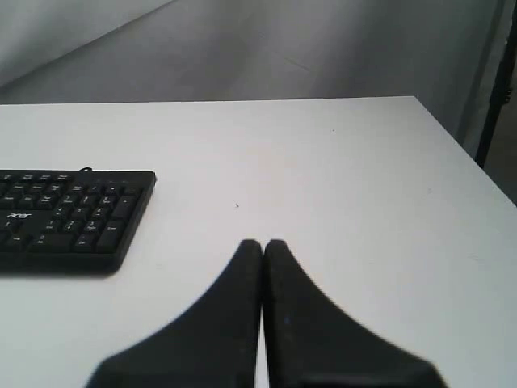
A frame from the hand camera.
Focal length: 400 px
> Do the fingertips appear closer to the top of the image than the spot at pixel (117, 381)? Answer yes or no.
yes
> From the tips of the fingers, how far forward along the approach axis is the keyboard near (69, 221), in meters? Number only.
0.241
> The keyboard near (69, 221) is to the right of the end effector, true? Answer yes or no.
no
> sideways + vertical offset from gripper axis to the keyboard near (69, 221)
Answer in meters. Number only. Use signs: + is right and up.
-0.177, -0.097
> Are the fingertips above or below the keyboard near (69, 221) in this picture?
below
